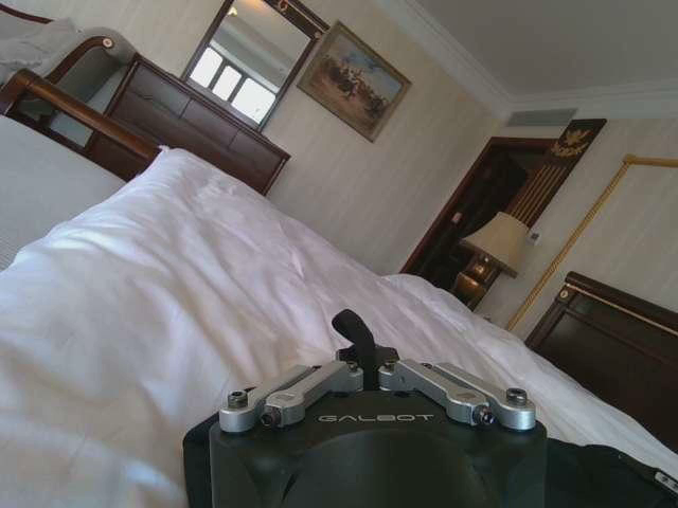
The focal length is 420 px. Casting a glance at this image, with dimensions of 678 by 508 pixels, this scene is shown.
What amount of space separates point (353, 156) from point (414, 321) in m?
2.795

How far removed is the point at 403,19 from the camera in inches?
134.96

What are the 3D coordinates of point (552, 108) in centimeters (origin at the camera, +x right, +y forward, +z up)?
(172.3, 339.5, 124.7)

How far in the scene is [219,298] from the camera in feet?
1.339

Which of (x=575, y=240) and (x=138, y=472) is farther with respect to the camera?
(x=575, y=240)

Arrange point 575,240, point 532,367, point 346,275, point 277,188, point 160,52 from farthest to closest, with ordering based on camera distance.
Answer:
point 277,188, point 160,52, point 575,240, point 532,367, point 346,275

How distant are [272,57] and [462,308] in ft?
8.216

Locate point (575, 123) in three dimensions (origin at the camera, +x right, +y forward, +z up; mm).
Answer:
(1715, 3041, 1009)

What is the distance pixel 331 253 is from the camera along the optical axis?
1191 mm

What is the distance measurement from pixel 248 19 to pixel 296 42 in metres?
0.383

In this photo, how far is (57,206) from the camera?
2.774 feet

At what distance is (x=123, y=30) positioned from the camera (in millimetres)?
2928

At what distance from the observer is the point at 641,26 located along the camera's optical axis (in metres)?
2.320

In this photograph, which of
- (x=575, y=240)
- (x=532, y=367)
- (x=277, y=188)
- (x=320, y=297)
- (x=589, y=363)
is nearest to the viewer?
(x=320, y=297)

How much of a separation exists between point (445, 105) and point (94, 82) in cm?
275.5

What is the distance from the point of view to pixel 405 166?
3803 millimetres

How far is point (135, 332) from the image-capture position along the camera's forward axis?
0.266 meters

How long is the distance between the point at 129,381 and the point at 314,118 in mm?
3472

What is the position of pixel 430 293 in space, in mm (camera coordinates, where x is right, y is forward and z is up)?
(375, 1767, -140)

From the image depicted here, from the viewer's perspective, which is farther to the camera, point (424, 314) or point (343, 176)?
point (343, 176)

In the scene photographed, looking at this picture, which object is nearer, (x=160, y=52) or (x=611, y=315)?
(x=611, y=315)

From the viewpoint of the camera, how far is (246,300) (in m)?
0.465

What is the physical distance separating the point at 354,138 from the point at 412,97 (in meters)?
0.628
